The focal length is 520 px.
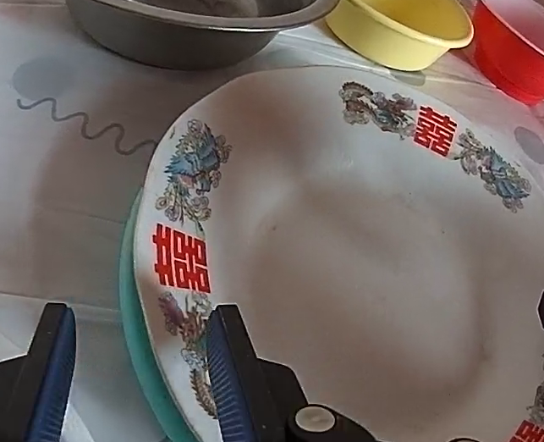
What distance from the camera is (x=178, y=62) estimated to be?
0.804 feet

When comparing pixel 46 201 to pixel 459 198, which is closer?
pixel 46 201

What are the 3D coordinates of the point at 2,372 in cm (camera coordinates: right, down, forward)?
(-5.0, 3.0, 8.7)

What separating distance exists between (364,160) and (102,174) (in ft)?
0.373

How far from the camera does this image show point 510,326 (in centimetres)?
20.7

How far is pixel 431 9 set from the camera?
0.350 meters

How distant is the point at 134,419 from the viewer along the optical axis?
0.505ft

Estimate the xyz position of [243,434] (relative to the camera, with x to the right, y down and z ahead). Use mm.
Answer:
(-3, 36, 83)

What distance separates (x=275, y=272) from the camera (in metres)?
0.190

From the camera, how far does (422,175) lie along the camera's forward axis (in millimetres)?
236

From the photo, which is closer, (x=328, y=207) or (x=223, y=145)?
(x=223, y=145)

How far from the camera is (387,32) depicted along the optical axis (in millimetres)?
289

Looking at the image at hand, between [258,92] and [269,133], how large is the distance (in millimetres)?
17

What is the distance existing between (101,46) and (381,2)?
0.217 meters

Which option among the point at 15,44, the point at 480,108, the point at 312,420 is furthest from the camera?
the point at 480,108

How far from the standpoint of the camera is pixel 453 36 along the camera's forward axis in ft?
1.046

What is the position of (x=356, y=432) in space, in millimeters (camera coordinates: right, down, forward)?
(16, 35, 82)

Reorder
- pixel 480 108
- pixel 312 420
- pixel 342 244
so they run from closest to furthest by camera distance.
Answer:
pixel 312 420, pixel 342 244, pixel 480 108

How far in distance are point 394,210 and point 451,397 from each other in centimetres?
8.6

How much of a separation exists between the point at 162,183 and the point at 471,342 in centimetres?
14.3

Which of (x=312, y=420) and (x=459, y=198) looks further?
(x=459, y=198)

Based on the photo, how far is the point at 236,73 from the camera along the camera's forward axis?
0.268 metres

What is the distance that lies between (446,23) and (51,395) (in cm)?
34.6
